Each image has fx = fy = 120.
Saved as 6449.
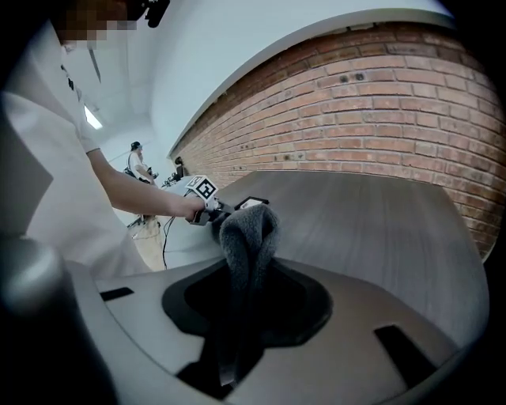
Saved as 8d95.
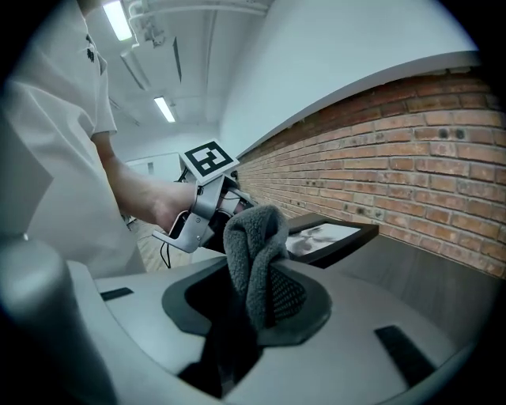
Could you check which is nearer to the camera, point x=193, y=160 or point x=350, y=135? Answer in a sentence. The nearer to the camera, of point x=193, y=160 and point x=350, y=135, is point x=193, y=160.
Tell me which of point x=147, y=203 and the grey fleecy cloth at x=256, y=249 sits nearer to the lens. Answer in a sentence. Out of point x=147, y=203 and the grey fleecy cloth at x=256, y=249, closest to the camera is the grey fleecy cloth at x=256, y=249.
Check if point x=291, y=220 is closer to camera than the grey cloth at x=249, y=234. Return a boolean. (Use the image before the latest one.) false
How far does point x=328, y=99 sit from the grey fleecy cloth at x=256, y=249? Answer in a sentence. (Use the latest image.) The distance of the grey fleecy cloth at x=256, y=249 from point x=328, y=99 is about 30.6 inches.
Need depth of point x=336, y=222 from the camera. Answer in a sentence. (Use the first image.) Point x=336, y=222 sits 11.7 inches from the camera.
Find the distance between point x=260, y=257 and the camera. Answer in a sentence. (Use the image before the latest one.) Point x=260, y=257 has a depth from the camera of 3.6 inches.
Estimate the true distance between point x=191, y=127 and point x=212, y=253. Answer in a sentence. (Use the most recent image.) A string stretched from point x=191, y=127 to point x=212, y=253 would measure 176.1 inches.
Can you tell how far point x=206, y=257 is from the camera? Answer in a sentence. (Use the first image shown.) Along the camera's viewing axis, point x=206, y=257 is 13.1 inches out.
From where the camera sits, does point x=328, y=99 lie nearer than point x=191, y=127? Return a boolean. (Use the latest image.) true
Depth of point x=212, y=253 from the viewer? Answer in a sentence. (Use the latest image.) The camera is separated from point x=212, y=253 by 19.0 inches.
